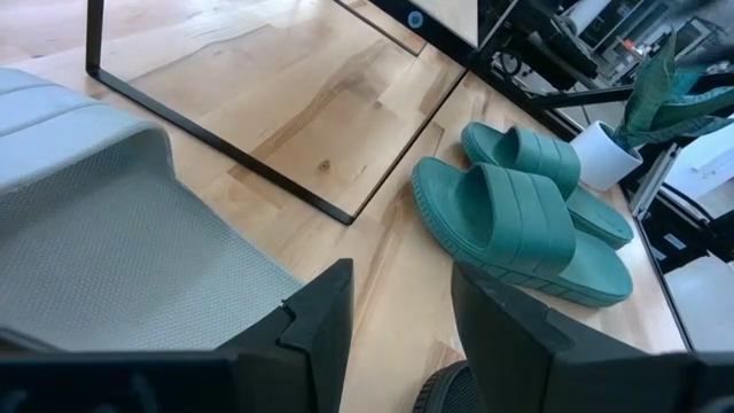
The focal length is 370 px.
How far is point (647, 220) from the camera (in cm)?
65.2
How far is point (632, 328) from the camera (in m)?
0.360
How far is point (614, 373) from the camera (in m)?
0.045
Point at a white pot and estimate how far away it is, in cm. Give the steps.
Position in the image: (608, 162)
Endpoints: (581, 133), (620, 178)
Size in pixels = √((620 - 581)² + (178 - 133)²) = 60 px
True size ≈ 9.4 cm
Distance from the camera = focal length · true size / size in pixels = 370 · 9.4 / 60 = 58.0 cm
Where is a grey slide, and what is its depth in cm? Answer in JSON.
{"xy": [133, 275], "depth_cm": 16.0}
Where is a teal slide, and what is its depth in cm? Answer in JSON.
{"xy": [523, 150], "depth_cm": 34.9}
